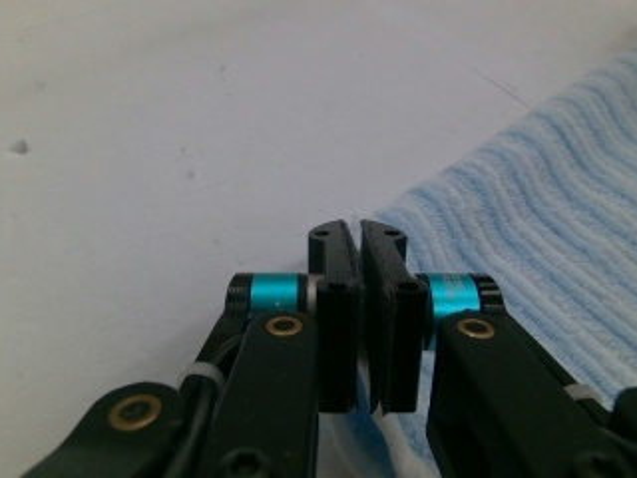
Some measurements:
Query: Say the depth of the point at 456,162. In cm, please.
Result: Approx. 17.1 centimeters.
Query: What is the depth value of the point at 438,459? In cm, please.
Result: Approx. 7.5 centimeters.
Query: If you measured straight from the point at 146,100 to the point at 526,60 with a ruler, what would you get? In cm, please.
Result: Approx. 19.0 centimeters.
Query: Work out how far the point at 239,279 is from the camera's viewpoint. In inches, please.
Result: Approx. 3.4 inches.
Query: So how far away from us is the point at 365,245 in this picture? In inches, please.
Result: Approx. 3.9 inches.
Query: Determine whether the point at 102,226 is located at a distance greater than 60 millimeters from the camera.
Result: Yes.
